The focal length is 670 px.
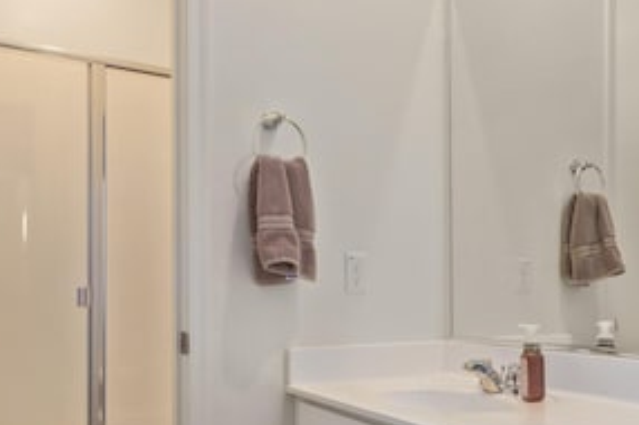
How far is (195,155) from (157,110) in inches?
65.6

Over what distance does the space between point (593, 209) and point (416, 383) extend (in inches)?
26.2

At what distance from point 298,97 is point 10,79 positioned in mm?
1788

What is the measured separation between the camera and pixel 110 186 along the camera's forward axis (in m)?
3.21

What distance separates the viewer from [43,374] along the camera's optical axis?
3091 mm

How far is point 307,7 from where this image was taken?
1928mm

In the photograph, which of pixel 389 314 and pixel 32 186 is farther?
pixel 32 186

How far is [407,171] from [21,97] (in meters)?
1.94

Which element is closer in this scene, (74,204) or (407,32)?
(407,32)

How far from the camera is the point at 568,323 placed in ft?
5.36

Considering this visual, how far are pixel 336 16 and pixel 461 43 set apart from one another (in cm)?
41

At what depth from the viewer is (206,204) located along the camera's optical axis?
5.69 feet

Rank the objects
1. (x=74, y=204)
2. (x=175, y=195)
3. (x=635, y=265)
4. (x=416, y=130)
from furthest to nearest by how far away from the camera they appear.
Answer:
(x=74, y=204) > (x=416, y=130) > (x=175, y=195) > (x=635, y=265)

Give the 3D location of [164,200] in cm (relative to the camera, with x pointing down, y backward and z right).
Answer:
(-4, -334, -73)

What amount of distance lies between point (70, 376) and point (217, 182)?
5.86 ft

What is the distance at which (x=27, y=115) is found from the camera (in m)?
3.15

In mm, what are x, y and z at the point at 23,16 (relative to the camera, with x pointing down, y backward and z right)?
(-832, -3212, -1270)

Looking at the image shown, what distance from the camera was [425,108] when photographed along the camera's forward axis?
2.09 metres

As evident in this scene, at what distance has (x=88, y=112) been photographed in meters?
3.03

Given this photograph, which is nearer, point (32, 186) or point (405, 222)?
point (405, 222)

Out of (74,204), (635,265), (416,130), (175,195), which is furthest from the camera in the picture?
(74,204)

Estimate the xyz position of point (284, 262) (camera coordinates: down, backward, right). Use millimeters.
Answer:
(131, -1695, -80)

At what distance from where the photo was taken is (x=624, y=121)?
1545mm
